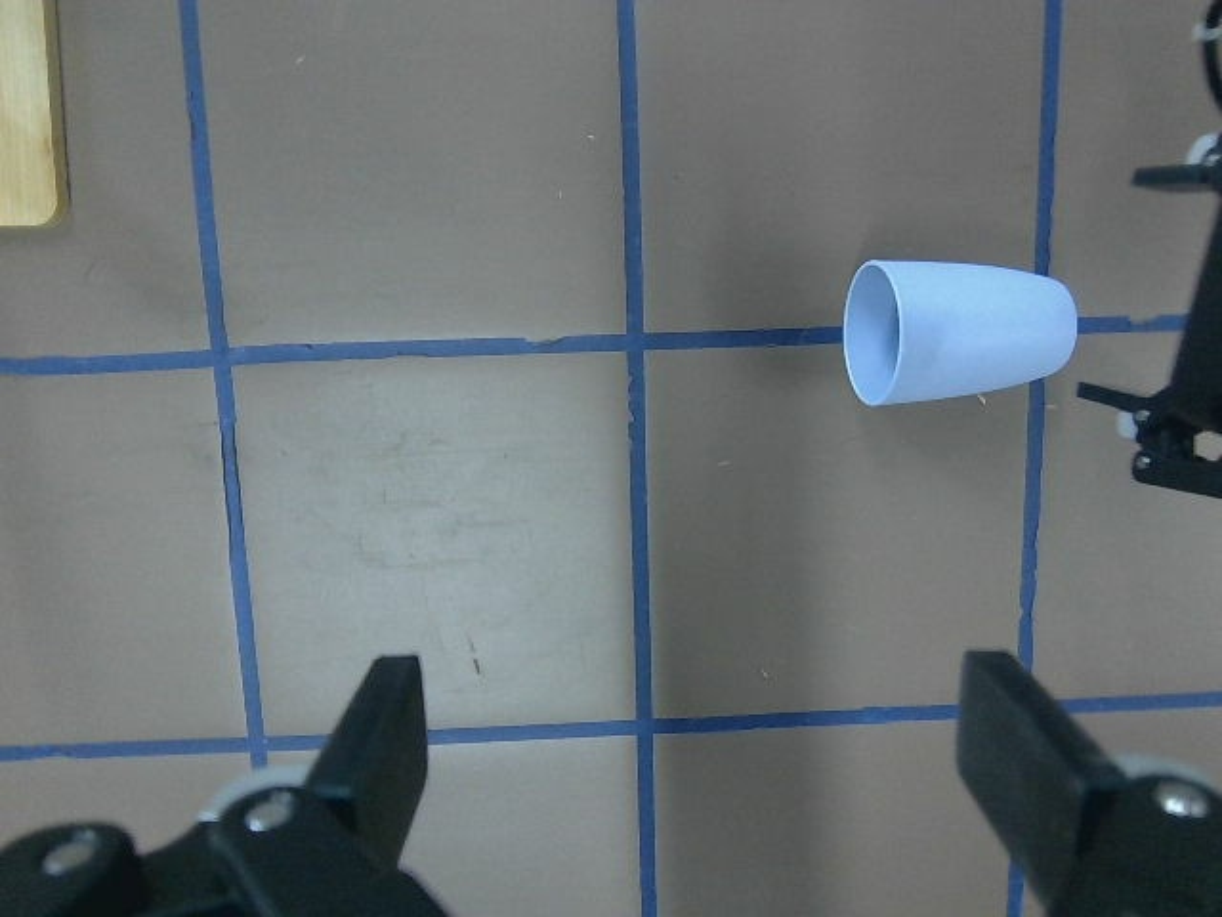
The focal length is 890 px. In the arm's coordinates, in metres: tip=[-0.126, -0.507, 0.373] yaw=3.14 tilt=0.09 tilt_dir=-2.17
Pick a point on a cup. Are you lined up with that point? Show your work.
Cup: at (936, 329)
Going straight down, the gripper lands at: (627, 441)
Error right in the picture ≈ 0.153 m
Error up in the picture ≈ 0.062 m
Picture right, in the arm's axes = (cos(yaw), sin(yaw)) = (cos(3.14), sin(3.14)) = (-1.000, 0.002)
Picture up, in the arm's axes = (-sin(yaw), cos(yaw)) = (-0.002, -1.000)
Move = error right · picture right + error up · picture up = 0.153 · (-1.000, 0.002) + 0.062 · (-0.002, -1.000) = (-0.153, -0.062) m
New position = tip + move = (-0.126, -0.507) + (-0.153, -0.062) = (-0.279, -0.569) m
Length of the move = √((-0.153)² + (-0.062)²) = 0.165 m
Lined up (within 0.02 m)? 0.165 ≥ 0.02, so no
